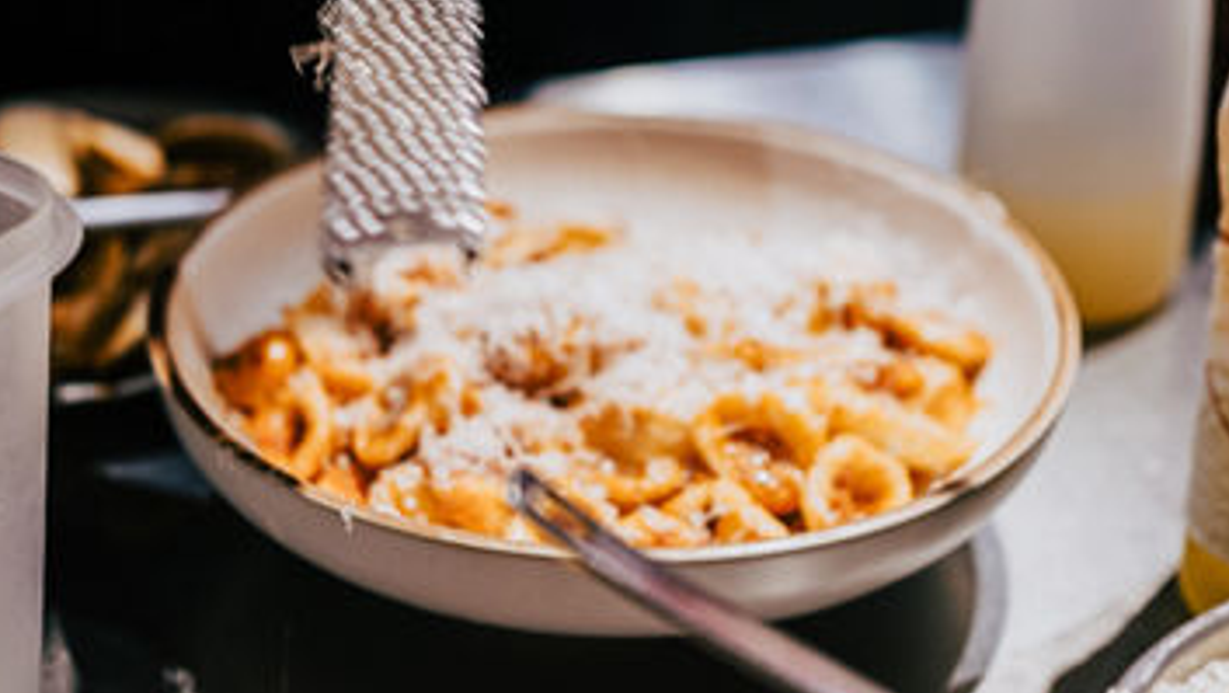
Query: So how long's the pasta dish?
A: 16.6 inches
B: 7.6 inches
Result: B
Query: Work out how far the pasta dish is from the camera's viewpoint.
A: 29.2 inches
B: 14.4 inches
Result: A
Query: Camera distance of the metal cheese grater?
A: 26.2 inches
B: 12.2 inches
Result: A
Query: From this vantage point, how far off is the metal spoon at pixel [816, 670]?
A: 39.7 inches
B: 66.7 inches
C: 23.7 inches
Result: C
